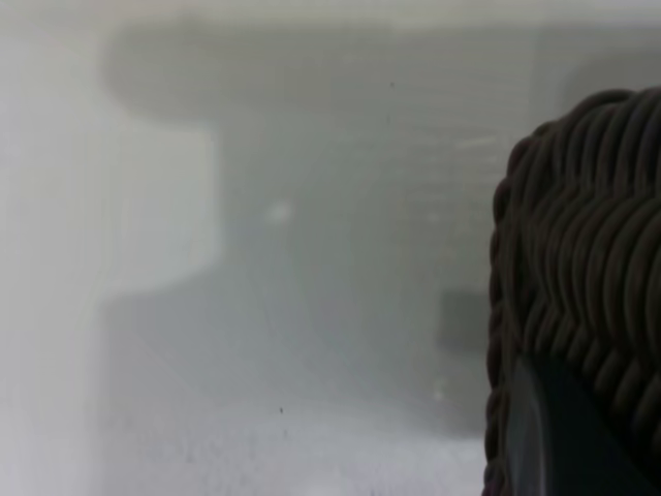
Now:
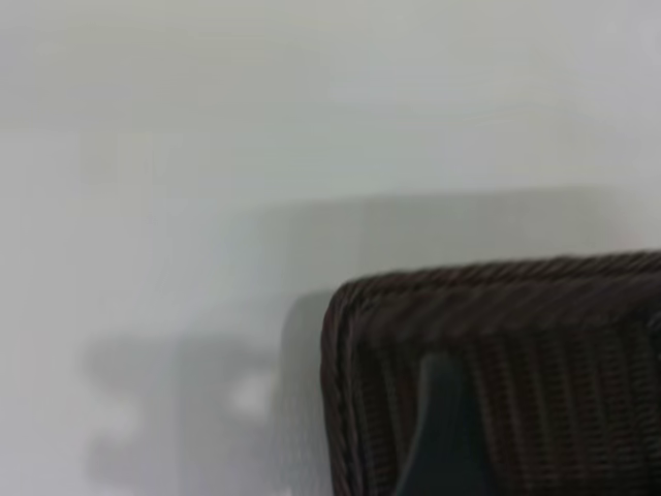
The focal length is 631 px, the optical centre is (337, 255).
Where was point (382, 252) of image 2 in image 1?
out of view
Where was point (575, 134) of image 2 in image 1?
out of view
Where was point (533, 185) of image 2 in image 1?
out of view
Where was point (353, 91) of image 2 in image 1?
out of view
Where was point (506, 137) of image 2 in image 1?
out of view
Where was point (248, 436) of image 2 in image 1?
[375, 304]
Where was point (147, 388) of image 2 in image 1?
[196, 181]
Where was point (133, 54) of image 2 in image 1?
out of view
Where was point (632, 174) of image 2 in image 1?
out of view
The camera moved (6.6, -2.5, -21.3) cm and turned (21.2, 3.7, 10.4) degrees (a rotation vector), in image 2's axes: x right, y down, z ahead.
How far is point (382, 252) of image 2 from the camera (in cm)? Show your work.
In image 1: out of view, so can't triangulate
Depth ~ 45.6 cm
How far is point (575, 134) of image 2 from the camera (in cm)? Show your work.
In image 1: out of view, so can't triangulate
Depth ~ 51.5 cm
